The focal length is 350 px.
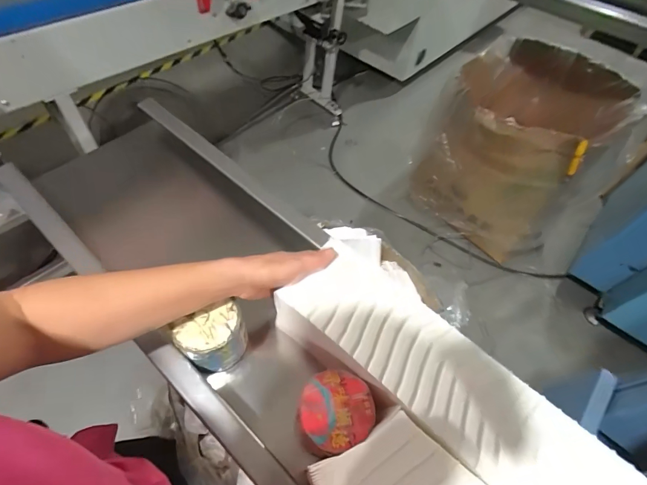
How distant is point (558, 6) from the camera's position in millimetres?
1251

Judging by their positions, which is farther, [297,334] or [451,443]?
[297,334]

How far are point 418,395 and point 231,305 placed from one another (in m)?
0.24

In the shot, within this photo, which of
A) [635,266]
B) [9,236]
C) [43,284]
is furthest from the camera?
[635,266]

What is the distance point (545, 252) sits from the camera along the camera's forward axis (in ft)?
6.17

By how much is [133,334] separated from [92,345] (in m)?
0.04

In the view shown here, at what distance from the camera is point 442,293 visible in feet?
2.60

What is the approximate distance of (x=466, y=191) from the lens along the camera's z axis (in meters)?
1.46

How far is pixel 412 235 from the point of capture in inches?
69.35

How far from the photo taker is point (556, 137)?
3.844 ft

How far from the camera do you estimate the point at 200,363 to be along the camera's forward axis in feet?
1.46

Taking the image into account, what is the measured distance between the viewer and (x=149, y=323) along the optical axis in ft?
1.23

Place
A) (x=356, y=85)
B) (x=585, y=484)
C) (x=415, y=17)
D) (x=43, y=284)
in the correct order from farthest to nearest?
(x=356, y=85) → (x=415, y=17) → (x=585, y=484) → (x=43, y=284)

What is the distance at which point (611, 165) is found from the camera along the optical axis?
1.37 m

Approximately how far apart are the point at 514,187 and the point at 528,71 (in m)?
0.60

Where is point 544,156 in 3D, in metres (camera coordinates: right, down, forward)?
(0.756, -0.295, 1.235)

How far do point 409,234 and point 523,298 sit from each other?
566mm

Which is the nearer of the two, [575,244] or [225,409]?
[225,409]

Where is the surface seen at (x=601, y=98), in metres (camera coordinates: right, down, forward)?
(1.118, -0.577, 1.458)

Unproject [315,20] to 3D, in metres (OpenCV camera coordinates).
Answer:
(-0.044, -1.131, 1.812)

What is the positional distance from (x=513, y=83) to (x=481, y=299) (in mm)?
1010

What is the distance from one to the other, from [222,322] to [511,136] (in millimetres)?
1169
